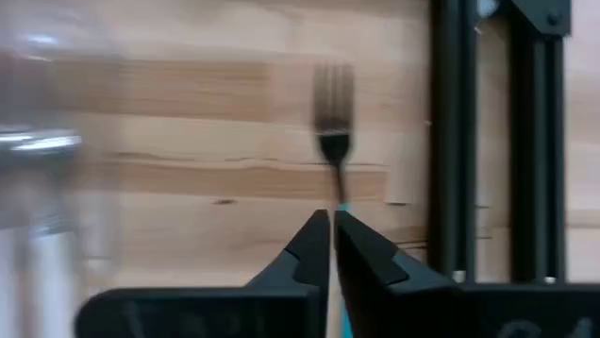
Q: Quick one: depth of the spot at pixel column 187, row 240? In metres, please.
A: ~0.173 metres
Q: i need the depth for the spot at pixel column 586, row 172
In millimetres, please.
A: ~181 millimetres
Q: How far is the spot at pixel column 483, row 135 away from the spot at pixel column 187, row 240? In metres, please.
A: ~0.190 metres
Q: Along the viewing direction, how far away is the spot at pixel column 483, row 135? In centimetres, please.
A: ~18.9 centimetres
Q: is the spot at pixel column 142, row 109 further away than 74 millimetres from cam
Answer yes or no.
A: yes
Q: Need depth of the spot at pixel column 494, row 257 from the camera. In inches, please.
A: ~7.3 inches
